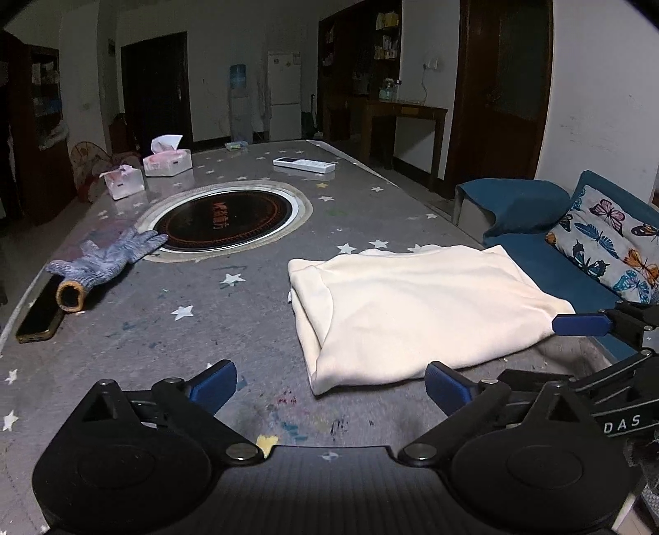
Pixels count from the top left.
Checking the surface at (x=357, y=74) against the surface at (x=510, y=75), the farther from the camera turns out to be the surface at (x=357, y=74).
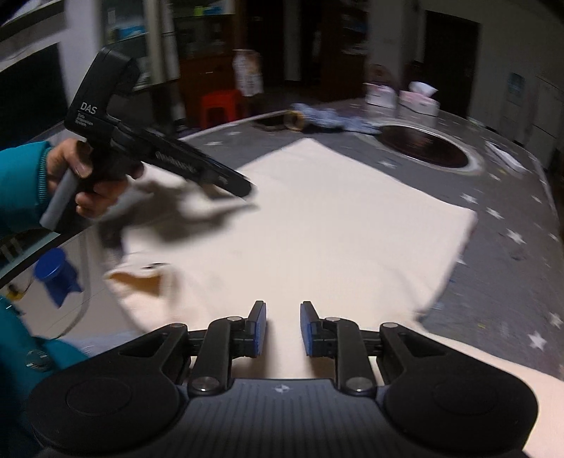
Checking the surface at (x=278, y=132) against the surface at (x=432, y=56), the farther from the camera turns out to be the surface at (x=432, y=56).
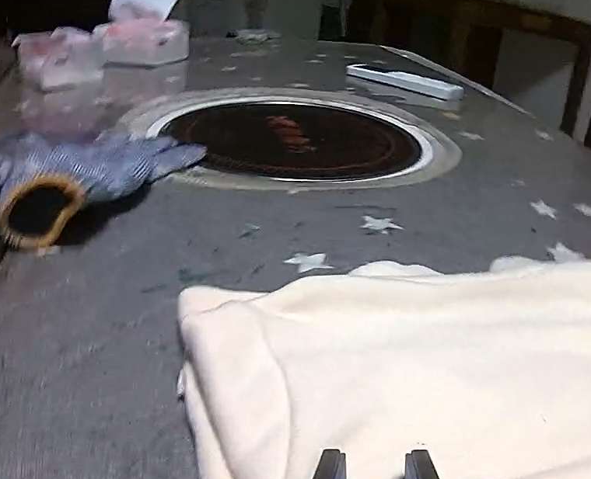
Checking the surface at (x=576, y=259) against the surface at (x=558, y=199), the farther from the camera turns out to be the surface at (x=558, y=199).
